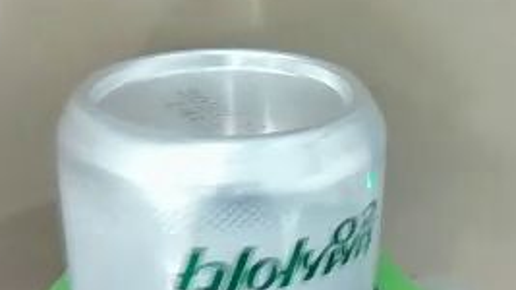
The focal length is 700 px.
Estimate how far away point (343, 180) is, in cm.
9.0
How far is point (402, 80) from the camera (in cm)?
13.9
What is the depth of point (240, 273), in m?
0.086
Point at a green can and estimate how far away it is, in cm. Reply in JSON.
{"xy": [223, 261], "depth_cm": 8.6}
